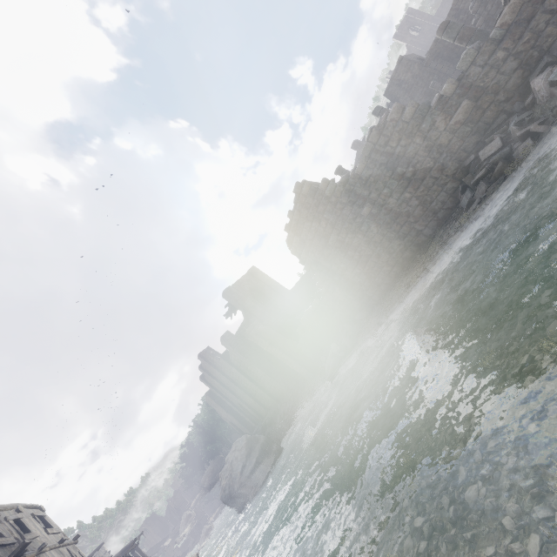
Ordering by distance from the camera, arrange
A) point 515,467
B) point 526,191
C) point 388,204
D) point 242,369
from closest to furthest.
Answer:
point 515,467 → point 526,191 → point 388,204 → point 242,369

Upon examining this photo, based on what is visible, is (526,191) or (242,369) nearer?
(526,191)

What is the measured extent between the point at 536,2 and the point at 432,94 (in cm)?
3028

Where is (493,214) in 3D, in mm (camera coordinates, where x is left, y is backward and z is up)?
(-6518, -8461, 1943)

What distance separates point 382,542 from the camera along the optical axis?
4.94 meters

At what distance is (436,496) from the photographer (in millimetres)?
4426

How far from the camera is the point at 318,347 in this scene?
22156 mm

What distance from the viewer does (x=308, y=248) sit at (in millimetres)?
17000

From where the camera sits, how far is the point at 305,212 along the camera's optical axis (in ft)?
51.5

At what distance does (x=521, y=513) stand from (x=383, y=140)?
1215cm

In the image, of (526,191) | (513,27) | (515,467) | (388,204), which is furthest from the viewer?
(388,204)

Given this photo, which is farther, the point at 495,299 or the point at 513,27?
the point at 513,27

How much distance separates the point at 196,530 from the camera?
4619 cm

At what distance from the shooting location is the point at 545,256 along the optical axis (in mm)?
5559

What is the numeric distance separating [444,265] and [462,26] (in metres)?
9.14

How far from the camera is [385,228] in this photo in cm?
1362

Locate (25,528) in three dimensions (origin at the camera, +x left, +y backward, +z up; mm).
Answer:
(11724, -12914, -11602)

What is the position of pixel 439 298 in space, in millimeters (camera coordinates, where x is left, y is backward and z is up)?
(-5412, -9336, -656)

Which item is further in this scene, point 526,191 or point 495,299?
point 526,191

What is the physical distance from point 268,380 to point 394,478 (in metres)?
24.6

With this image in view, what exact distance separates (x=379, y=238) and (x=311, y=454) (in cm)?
1114

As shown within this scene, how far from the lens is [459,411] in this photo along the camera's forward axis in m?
5.22

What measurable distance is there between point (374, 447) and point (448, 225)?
8911mm
